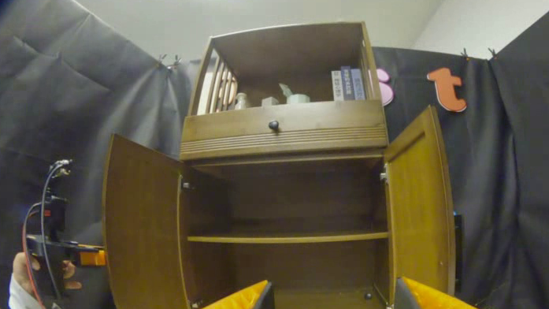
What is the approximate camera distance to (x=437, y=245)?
0.904ft

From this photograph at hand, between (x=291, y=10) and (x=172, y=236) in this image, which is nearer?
(x=172, y=236)

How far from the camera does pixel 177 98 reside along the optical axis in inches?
47.08

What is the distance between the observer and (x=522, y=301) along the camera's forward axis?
0.485 m

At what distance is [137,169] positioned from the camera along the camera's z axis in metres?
0.477

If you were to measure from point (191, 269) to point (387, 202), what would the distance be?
21.63 inches

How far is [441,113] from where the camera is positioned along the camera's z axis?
3.053 ft

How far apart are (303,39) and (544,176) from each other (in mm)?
1152

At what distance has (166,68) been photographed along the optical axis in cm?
123.5

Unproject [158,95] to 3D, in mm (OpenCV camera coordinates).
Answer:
(-594, -339, 1150)

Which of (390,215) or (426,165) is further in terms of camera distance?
(390,215)

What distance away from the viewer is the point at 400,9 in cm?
179.6

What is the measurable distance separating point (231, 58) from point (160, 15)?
5.661ft

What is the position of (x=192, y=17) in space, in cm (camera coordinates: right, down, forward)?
(-87.1, -149.5, 202.9)

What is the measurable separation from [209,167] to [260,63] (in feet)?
2.016

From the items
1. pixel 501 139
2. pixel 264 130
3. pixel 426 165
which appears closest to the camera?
pixel 426 165

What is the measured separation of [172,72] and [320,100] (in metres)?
0.840

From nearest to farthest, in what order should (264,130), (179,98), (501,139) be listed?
(264,130) → (501,139) → (179,98)

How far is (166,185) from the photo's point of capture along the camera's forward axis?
0.570 meters

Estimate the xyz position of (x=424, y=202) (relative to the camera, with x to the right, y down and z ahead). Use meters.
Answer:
(0.230, 0.081, 0.330)

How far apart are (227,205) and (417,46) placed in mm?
2517

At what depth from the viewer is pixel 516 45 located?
71.4cm

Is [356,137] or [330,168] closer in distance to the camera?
[356,137]
